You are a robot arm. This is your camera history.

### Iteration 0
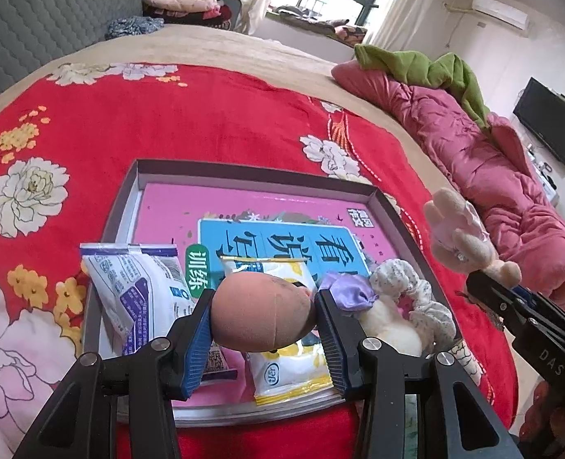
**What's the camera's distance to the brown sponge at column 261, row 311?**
10.0 cm

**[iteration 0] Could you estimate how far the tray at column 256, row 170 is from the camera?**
27.0 cm


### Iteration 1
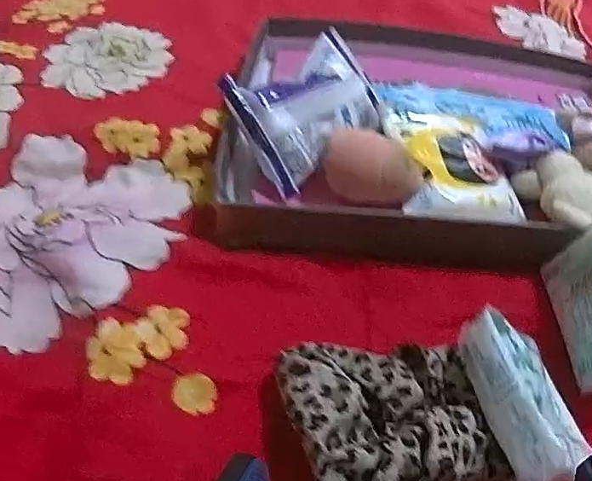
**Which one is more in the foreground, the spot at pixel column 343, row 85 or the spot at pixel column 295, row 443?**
The spot at pixel column 295, row 443

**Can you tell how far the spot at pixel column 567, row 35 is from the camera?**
50.0 cm

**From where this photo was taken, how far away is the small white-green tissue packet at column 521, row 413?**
17.5 cm

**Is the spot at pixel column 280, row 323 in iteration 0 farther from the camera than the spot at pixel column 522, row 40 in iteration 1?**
No

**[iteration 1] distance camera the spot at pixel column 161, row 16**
43.5 cm

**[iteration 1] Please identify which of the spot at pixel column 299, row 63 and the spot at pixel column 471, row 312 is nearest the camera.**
The spot at pixel column 471, row 312

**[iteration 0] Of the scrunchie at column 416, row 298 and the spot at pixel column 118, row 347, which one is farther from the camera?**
The scrunchie at column 416, row 298

